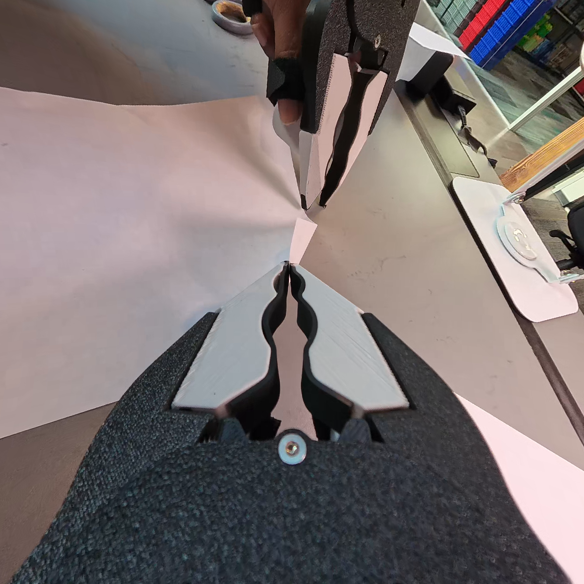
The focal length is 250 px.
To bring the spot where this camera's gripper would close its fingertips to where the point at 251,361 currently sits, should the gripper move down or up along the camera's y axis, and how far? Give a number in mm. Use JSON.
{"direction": "down", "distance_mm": 36}

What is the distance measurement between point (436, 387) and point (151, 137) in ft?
0.814

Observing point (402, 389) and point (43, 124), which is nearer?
point (402, 389)

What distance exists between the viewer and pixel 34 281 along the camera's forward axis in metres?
0.132

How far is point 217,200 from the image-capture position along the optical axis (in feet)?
0.644

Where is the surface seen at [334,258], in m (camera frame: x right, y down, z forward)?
(0.038, -0.030, 0.220)

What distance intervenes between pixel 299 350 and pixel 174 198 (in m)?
0.146

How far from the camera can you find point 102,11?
225 mm

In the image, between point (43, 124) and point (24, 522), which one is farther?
point (43, 124)

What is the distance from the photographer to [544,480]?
0.705 feet

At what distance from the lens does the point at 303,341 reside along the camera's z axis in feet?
0.588

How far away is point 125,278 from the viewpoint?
0.150 m

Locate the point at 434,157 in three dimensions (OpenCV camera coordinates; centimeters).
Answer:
(21.6, -20.5, 37.3)

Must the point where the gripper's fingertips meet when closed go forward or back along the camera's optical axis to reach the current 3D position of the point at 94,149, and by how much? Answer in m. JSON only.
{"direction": "forward", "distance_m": 0.020}

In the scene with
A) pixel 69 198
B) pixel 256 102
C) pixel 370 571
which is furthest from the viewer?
pixel 256 102

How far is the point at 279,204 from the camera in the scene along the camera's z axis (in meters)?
0.219

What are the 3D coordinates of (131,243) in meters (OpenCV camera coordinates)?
(-0.104, -0.031, 0.159)

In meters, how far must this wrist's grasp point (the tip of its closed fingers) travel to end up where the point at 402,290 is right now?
0.138

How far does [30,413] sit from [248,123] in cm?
27.1

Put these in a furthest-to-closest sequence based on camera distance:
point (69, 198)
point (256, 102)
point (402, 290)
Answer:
1. point (256, 102)
2. point (402, 290)
3. point (69, 198)

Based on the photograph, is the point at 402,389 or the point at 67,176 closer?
the point at 402,389

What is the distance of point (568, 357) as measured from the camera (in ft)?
0.995

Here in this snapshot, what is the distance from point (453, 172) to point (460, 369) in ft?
1.020

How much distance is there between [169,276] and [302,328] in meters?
0.101

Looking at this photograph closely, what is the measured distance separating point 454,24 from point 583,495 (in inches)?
226.95

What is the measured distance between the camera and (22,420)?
0.366 feet

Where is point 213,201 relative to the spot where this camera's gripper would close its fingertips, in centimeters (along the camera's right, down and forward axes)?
(-6.2, -5.8, 4.2)
